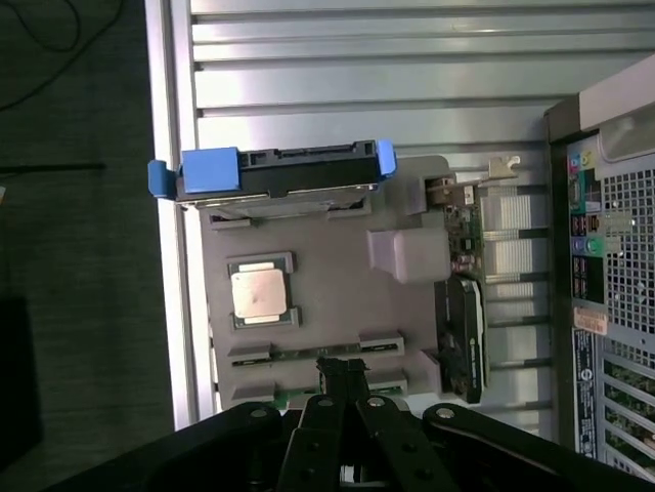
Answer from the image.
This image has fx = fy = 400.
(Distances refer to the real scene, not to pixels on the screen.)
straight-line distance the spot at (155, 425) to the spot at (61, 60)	1084 mm
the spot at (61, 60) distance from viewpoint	1139 mm
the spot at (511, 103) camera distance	359 mm
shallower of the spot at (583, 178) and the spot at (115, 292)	The spot at (583, 178)
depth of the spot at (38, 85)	1139 mm
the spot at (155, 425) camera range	1168 mm
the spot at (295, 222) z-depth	339 mm
